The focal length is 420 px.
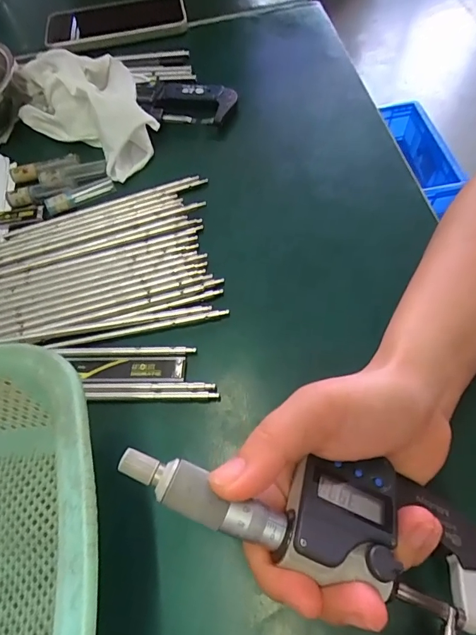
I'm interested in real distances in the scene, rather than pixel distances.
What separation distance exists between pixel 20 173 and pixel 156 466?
298mm

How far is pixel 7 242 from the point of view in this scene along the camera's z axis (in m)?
0.328

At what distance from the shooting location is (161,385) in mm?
265

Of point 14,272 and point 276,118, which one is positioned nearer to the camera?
point 14,272

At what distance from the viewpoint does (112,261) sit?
308 millimetres

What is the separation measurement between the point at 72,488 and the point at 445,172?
1.009 metres

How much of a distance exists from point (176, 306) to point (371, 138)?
8.75 inches

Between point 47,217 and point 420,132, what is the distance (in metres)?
0.947

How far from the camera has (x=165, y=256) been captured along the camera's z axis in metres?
0.307

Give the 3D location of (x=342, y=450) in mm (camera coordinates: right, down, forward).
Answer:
(43, 55, 175)

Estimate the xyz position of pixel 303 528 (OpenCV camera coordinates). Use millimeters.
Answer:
(24, 78, 157)

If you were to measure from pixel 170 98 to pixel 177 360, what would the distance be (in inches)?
9.90

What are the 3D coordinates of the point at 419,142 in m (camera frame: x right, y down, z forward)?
(0.431, -0.416, 1.008)

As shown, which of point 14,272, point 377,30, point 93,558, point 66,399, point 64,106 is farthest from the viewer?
point 377,30

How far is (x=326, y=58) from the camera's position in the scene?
0.411 m

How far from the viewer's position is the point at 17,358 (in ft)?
0.634

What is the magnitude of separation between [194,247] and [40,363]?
15.4 centimetres

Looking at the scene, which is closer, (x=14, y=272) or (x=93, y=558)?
(x=93, y=558)

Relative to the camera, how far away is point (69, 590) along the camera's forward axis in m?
0.145

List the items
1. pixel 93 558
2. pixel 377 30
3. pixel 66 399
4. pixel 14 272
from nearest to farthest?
pixel 93 558
pixel 66 399
pixel 14 272
pixel 377 30

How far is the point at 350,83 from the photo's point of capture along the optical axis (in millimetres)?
393

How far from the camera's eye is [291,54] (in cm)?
42.2

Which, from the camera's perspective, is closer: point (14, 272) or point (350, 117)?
point (14, 272)
